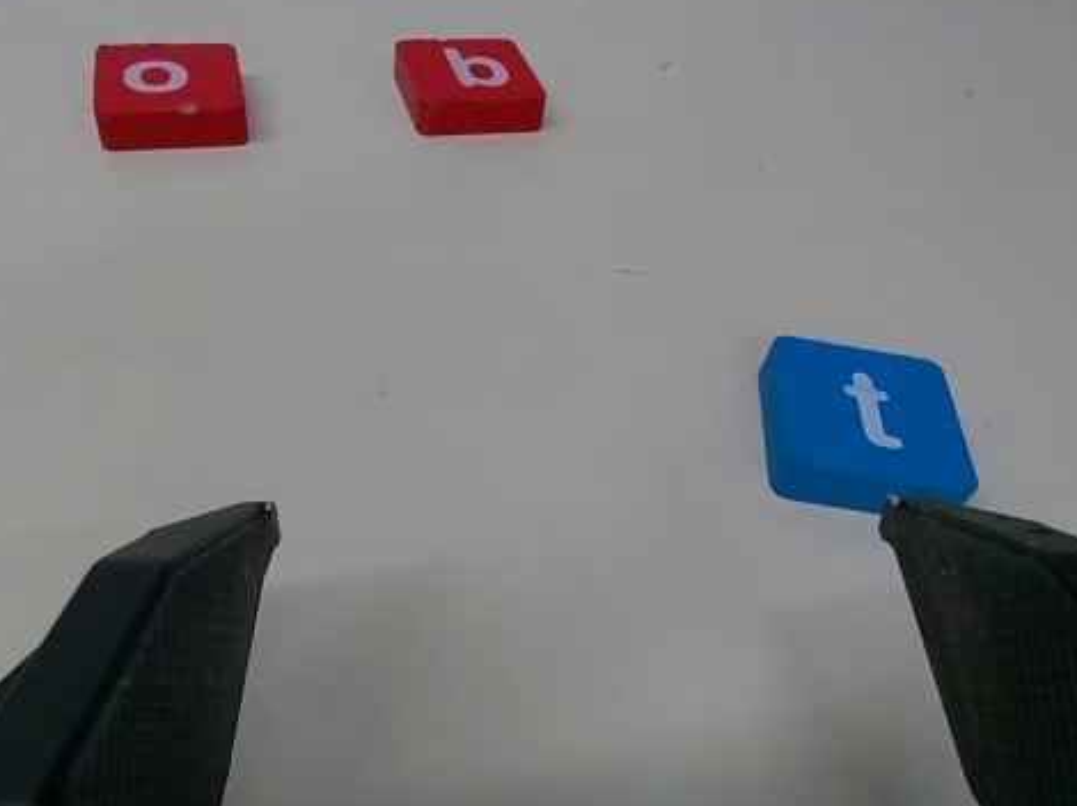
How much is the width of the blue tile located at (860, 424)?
about 3.4cm
